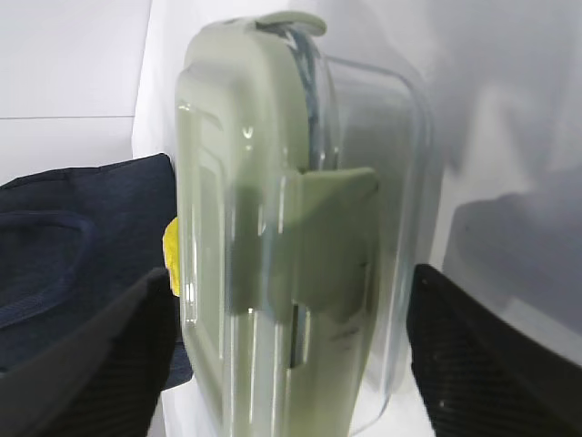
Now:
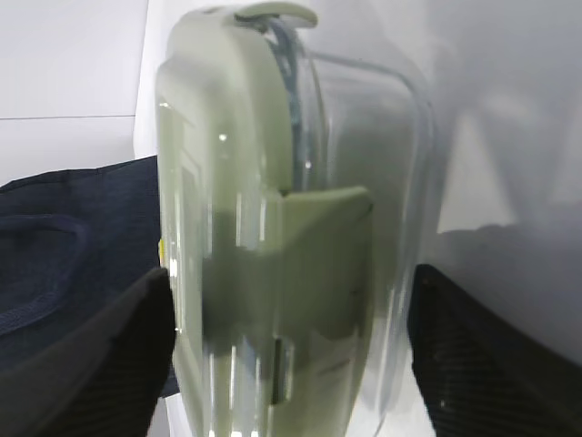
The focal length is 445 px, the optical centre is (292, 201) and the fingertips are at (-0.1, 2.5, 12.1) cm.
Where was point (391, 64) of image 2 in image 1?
[392, 67]
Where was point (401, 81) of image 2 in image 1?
[401, 81]
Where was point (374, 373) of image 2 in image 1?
[378, 357]
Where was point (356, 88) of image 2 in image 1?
[361, 88]
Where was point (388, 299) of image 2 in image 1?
[390, 290]
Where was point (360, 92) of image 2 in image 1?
[365, 91]
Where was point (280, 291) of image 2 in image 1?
[300, 257]
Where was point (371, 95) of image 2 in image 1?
[375, 93]
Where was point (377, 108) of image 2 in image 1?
[380, 105]
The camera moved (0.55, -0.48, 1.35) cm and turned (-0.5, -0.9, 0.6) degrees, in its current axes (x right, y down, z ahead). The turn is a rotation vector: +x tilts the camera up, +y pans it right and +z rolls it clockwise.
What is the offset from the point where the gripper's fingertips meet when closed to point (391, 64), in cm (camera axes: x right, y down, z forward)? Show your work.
Match in image 1: (392, 67)
Lens distortion: small
Corrected for the turn = (392, 67) rotated by (0.5, 0.9, -0.6) degrees = (398, 61)
Shift in x = 398 − 391 = 7 px, too small to triangulate
Depth ≈ 12.9 cm
Right of the camera = (x − centre x) × depth ÷ focal length = (391 − 292) × 12.9 ÷ 445 = 2.9 cm
Down from the camera = (y − centre y) × depth ÷ focal length = (64 − 201) × 12.9 ÷ 445 = -4.0 cm
Offset = (right, down, depth) − fingertips = (2.9, -4.0, 12.9) − (-0.1, 2.5, 12.1) = (3.0, -6.5, 0.8) cm
Is that point where the fingertips would close? no
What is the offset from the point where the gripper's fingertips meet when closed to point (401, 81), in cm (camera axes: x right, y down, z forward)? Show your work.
Match in image 1: (401, 81)
Lens distortion: small
Corrected for the turn = (401, 81) rotated by (0.5, 0.9, -0.6) degrees = (407, 75)
Shift in x = 407 − 401 = 6 px, too small to triangulate
Depth ≈ 12.6 cm
Right of the camera = (x − centre x) × depth ÷ focal length = (401 − 292) × 12.6 ÷ 445 = 3.1 cm
Down from the camera = (y − centre y) × depth ÷ focal length = (81 − 201) × 12.6 ÷ 445 = -3.4 cm
Offset = (right, down, depth) − fingertips = (3.1, -3.4, 12.6) − (-0.1, 2.5, 12.1) = (3.2, -5.9, 0.5) cm
Is that point where the fingertips would close? no
